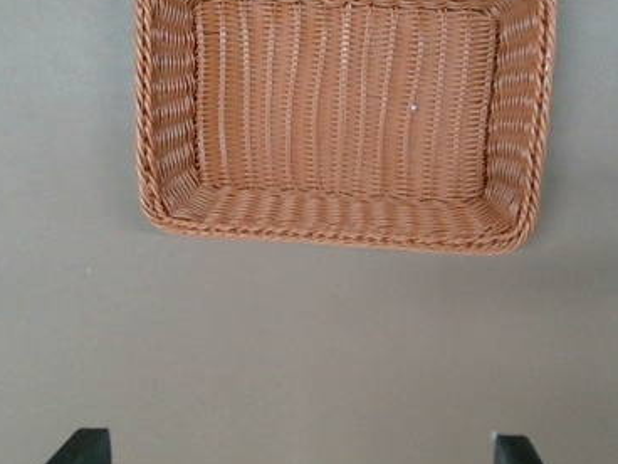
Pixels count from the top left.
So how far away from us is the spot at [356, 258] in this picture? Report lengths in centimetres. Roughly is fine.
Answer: about 63 cm
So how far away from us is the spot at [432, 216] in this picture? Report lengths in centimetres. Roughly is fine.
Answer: about 59 cm
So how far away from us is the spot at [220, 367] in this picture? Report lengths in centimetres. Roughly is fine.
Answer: about 67 cm
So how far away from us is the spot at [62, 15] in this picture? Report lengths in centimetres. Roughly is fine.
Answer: about 61 cm
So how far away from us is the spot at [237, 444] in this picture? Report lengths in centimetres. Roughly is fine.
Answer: about 68 cm
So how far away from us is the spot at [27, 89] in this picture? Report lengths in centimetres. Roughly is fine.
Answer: about 62 cm
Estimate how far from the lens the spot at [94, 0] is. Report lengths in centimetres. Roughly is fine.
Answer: about 60 cm
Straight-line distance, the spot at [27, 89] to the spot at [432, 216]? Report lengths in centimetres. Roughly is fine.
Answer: about 40 cm
